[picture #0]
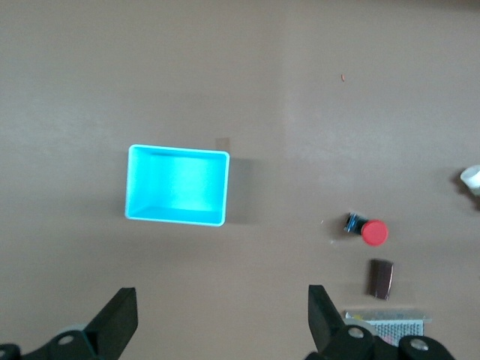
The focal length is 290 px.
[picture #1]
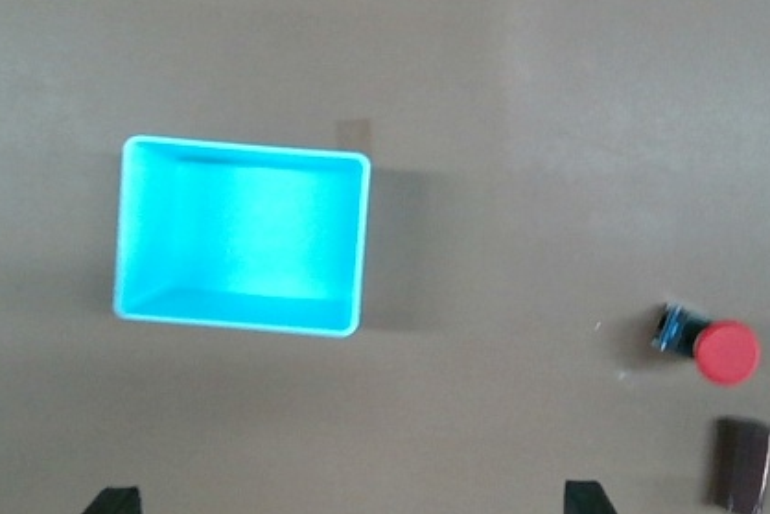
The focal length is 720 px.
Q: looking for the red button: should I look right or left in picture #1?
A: Right.
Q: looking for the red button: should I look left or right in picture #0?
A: Right.
